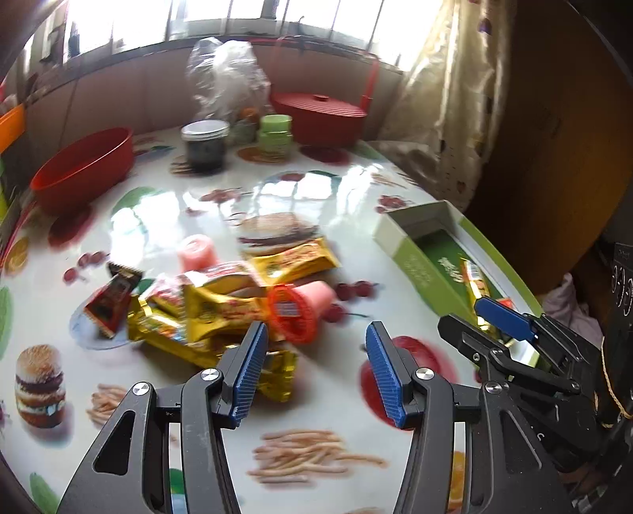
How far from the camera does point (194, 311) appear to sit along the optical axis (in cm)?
14.3

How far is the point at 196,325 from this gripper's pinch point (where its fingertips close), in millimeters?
75

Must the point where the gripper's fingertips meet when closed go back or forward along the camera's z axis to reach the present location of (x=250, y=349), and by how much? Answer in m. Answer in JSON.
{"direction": "back", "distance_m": 0.036}

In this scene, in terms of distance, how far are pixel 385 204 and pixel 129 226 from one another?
0.345m

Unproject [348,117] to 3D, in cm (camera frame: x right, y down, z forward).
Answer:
(6.7, -28.9, 40.9)

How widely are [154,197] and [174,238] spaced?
9.3 cm

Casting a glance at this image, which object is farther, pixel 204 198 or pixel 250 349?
pixel 204 198

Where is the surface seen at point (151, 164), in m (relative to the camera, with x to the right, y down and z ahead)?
(-0.269, -0.167, 0.311)

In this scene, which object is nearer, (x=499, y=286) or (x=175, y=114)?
(x=499, y=286)

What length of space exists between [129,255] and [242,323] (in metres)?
0.156

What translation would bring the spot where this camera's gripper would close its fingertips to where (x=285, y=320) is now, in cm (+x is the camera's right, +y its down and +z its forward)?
(-2.1, 0.6, 4.6)

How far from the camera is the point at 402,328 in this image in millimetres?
210

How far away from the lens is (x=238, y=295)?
18.5cm

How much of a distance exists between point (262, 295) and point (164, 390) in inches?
5.11

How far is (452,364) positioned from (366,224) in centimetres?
19.2

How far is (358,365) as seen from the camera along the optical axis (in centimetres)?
18.0

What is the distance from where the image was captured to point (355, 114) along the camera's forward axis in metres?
0.432

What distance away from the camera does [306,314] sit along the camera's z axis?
0.525ft

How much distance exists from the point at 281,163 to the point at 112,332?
0.330 metres

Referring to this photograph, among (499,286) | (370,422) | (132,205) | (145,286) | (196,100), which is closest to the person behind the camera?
(370,422)

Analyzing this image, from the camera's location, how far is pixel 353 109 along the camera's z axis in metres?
0.451

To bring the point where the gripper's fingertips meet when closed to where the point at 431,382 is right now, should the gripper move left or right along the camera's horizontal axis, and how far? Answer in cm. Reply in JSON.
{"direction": "right", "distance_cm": 4.0}

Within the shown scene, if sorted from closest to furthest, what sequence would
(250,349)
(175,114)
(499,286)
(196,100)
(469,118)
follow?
1. (250,349)
2. (499,286)
3. (196,100)
4. (175,114)
5. (469,118)

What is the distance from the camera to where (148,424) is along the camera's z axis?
1.93 inches

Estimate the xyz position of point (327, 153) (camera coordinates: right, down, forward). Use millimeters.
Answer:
(25, -210, 423)

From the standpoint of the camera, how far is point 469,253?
1.006 ft

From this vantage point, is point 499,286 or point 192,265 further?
point 499,286
